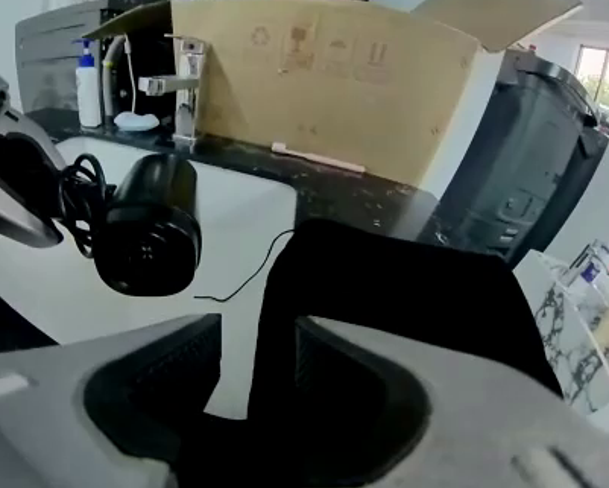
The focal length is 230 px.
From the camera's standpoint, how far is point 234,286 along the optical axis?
0.974 ft

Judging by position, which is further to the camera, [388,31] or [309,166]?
[309,166]

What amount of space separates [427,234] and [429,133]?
188 mm

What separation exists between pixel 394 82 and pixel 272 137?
226mm

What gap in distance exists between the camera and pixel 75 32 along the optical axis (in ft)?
0.858

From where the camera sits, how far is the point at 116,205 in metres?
0.102

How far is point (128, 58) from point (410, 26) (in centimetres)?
70.5

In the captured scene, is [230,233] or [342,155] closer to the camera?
[230,233]

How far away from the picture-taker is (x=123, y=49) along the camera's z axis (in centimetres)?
36.7

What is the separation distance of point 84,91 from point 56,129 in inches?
3.82

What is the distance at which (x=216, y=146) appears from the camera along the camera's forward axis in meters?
0.348

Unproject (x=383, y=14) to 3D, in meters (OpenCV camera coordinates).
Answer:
(0.128, -0.306, 0.223)

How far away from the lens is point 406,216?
33.9cm

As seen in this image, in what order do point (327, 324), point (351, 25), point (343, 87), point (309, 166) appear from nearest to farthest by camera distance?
point (327, 324) → point (351, 25) → point (343, 87) → point (309, 166)

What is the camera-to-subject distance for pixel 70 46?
0.283 m

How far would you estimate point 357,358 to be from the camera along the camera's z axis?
3.03 inches

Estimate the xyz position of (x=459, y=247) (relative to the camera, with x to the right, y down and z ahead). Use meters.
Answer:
(0.227, 0.011, 0.319)

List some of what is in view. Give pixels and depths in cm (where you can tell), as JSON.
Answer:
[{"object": "dryer", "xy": [146, 228], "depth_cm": 10.3}, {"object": "black cloth bag", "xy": [386, 292]}]
